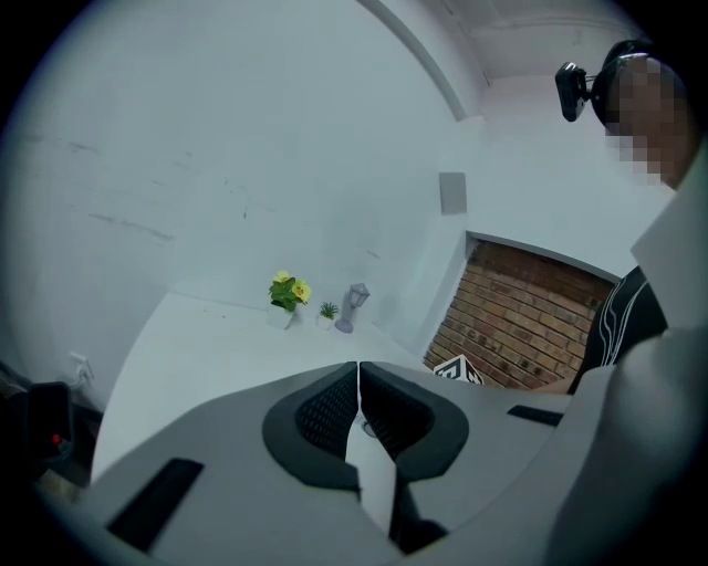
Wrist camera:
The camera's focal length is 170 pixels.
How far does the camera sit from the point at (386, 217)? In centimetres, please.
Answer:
62.4
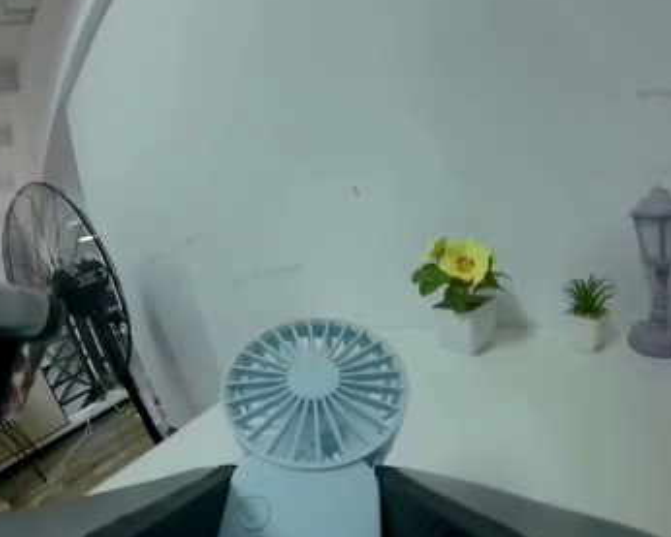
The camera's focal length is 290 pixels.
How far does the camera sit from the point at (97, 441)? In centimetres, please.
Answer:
160.5
